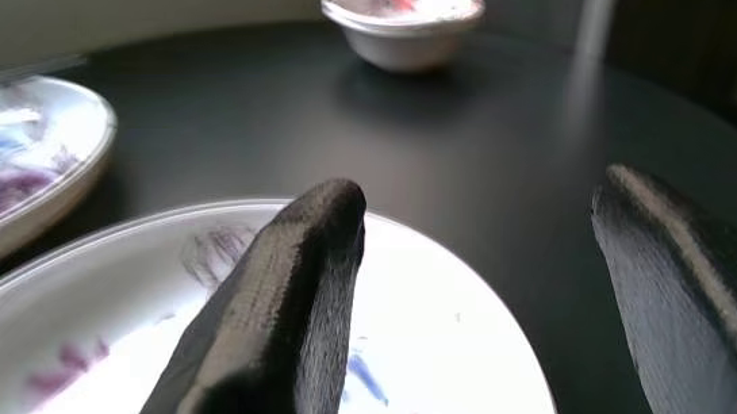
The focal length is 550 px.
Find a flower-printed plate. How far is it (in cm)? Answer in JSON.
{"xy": [446, 405], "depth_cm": 17.3}
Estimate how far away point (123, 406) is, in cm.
17.3
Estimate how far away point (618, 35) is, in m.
0.556
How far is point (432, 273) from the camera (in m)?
0.201
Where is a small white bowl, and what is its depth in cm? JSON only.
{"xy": [407, 26], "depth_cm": 41.4}
